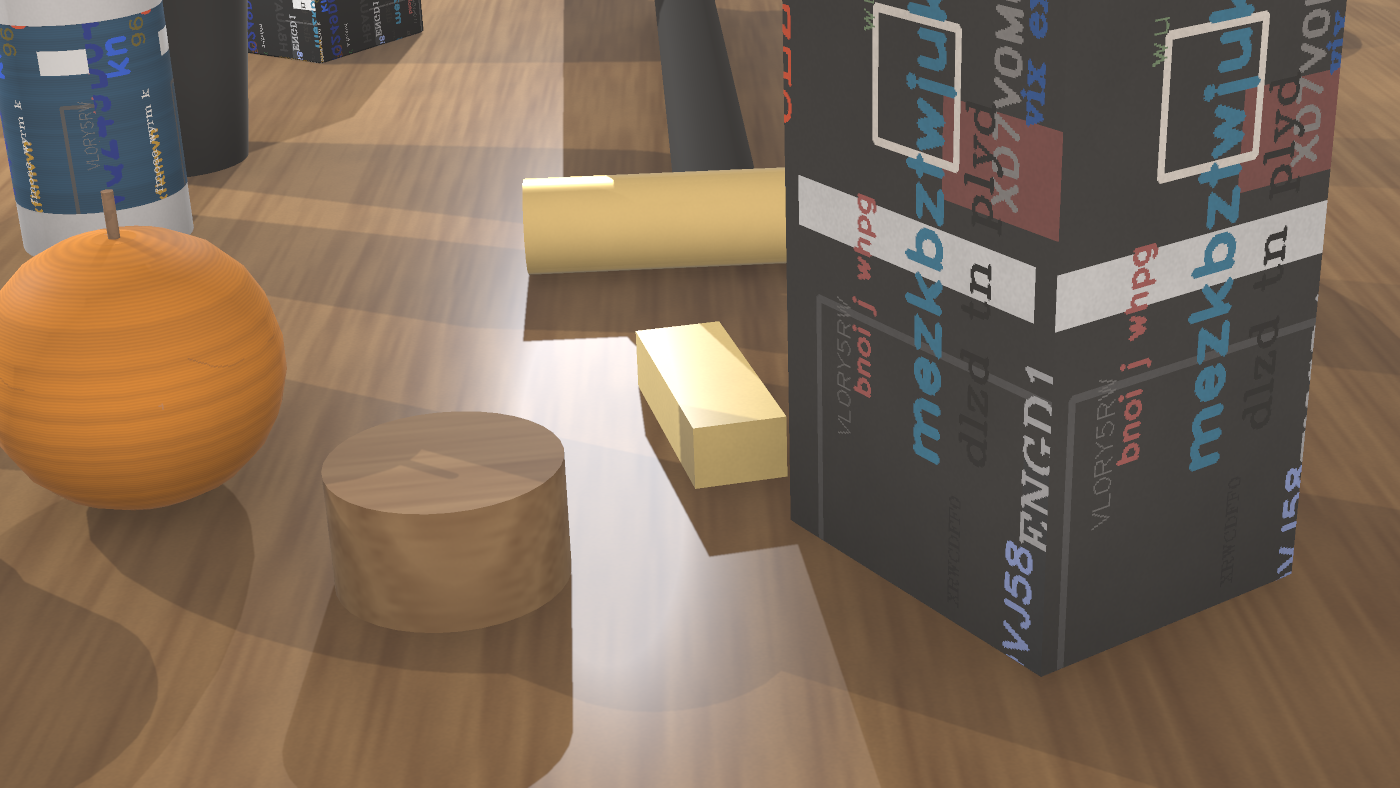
I want to know how far the cylinder @ 448,521 is from the camera.
around 36.5 cm
the depth at the surface at 817,57?
around 36.3 cm
Tell me which of the hammer @ 670,206 and the block @ 711,405 sits nearer to the lens.
the block
